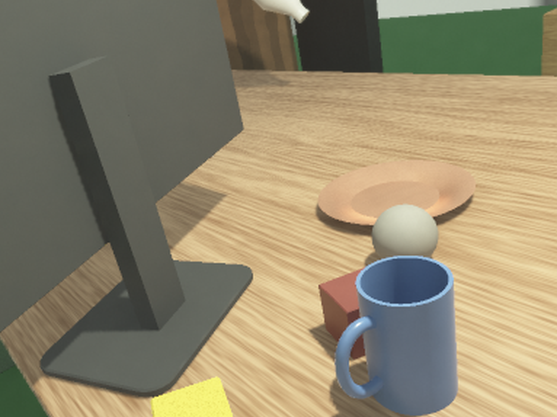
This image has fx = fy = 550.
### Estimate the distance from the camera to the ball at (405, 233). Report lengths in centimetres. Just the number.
57.3

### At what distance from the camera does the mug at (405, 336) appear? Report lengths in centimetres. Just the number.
39.4

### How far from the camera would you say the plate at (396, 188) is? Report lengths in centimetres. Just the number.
78.6

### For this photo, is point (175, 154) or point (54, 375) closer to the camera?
point (54, 375)

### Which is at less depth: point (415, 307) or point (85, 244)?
point (415, 307)

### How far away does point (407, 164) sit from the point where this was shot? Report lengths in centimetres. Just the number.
82.4

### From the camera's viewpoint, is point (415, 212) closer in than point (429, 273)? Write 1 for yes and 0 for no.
0

